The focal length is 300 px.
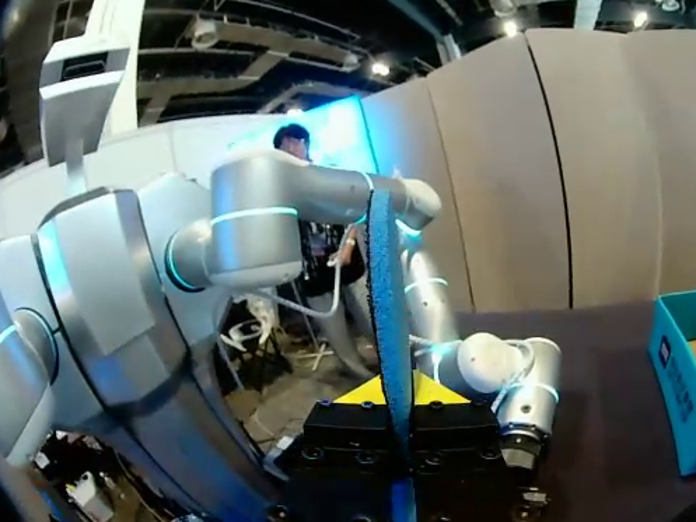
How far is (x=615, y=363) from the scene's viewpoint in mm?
414

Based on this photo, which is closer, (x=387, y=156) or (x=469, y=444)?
(x=469, y=444)

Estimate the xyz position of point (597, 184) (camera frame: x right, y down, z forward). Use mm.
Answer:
(1231, -408, 1055)

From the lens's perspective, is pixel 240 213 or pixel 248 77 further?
pixel 248 77

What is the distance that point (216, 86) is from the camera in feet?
11.096

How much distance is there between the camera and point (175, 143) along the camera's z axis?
2407 millimetres

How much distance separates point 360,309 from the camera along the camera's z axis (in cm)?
171.3

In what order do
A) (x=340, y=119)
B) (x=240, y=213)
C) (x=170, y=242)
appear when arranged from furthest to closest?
(x=340, y=119) > (x=170, y=242) > (x=240, y=213)

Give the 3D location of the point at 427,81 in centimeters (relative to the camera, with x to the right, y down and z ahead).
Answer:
(48.0, -120.9, 166.1)

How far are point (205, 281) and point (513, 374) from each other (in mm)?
527

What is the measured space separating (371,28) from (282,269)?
4.784m

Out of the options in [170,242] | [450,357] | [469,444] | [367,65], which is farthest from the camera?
[367,65]

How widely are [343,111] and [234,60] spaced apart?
2933 millimetres

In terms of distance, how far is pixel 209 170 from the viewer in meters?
2.669

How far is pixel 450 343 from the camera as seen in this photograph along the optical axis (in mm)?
476

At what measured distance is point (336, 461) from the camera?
2.75 inches

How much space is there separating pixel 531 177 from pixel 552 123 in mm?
318

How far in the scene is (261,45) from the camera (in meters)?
3.165

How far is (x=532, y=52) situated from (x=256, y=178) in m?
1.497

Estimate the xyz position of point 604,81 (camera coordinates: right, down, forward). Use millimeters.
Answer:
(1227, -944, 846)

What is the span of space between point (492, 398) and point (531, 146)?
4.416 feet

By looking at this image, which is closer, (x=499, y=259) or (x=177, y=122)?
(x=499, y=259)

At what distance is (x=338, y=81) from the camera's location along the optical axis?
169.98 inches
